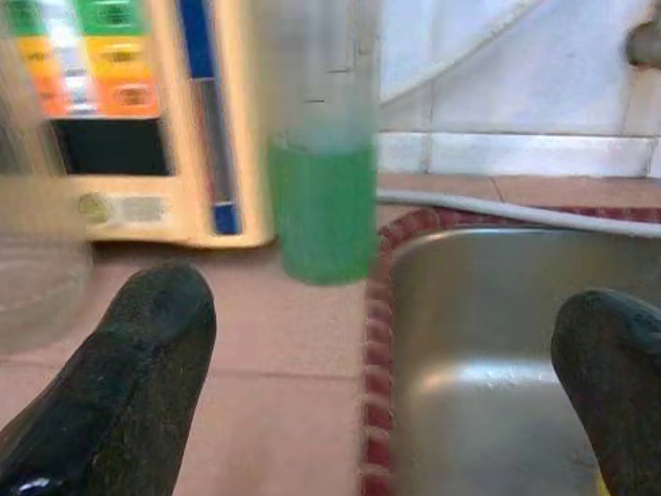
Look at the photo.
distance to the spot at (x=335, y=192) minus distance to the spot at (x=233, y=461)	7.9 cm
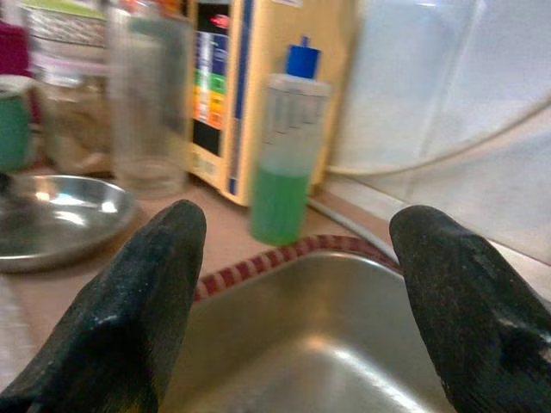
distance to the spot at (x=61, y=163) minus distance to the spot at (x=516, y=241)	7.2 cm
